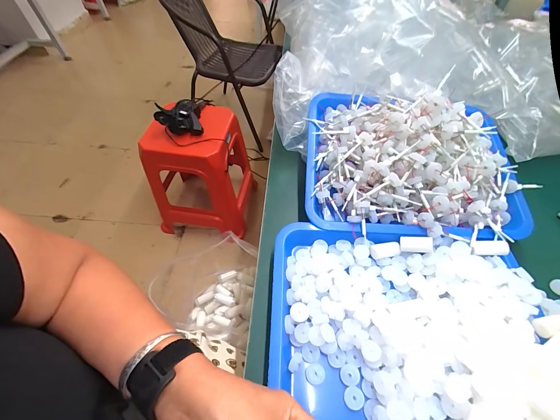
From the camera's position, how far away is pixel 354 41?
456 millimetres

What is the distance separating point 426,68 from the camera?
461mm

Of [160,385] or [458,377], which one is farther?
[458,377]

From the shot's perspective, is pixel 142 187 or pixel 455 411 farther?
pixel 142 187

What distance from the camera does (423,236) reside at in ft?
1.203

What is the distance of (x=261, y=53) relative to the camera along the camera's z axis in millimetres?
1660

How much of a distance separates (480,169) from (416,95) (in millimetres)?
142

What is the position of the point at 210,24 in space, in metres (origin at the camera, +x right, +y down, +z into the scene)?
(-0.343, -0.920, 1.306)

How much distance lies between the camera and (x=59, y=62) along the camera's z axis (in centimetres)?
210.1

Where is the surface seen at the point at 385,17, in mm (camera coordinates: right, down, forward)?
(180, -329, 447)

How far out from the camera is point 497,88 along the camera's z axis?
50.5 cm

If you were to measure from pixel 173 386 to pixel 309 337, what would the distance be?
0.154m

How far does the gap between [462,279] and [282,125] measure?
36.0cm

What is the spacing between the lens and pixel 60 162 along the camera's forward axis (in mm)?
1521

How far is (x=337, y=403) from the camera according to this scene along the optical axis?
0.940ft

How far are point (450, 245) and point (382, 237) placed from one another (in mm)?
90

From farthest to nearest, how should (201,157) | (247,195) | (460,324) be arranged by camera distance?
1. (247,195)
2. (201,157)
3. (460,324)

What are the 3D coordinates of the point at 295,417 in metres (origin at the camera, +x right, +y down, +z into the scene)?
(0.013, 0.174, 0.222)

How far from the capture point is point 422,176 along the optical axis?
14.43 inches

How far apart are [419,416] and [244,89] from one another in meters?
2.045

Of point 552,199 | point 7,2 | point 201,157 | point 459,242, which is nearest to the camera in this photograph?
point 459,242

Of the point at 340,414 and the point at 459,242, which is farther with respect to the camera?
the point at 459,242

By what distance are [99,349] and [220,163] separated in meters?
0.788
